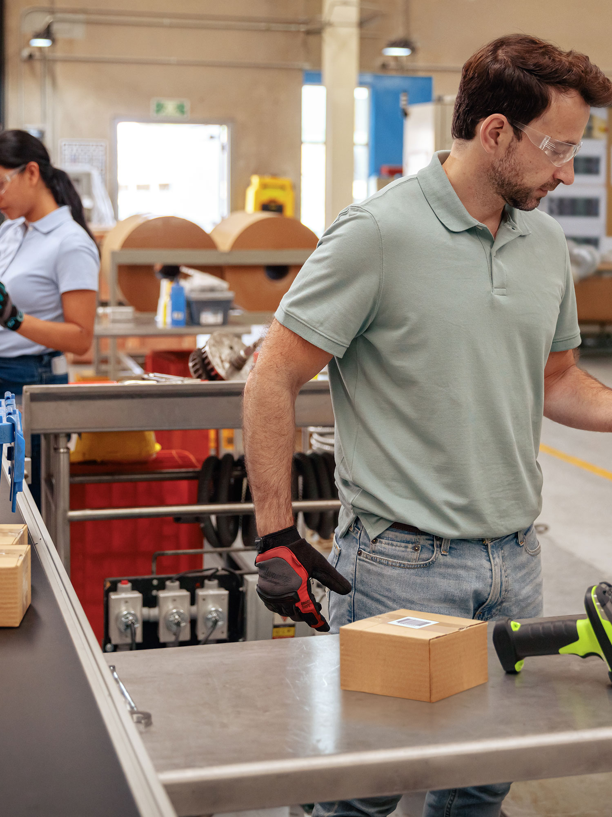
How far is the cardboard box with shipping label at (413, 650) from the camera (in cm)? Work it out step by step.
Edge pixels: (340, 644), (487, 666)
True size ≈ 19.1 cm
Size in the image = √((487 − 340)² + (666 − 644)²) = 149 px
Focal length ≈ 1140 px
Depth = focal length × true size / size in the image = 1140 × 19.1 / 149 = 146.1 cm
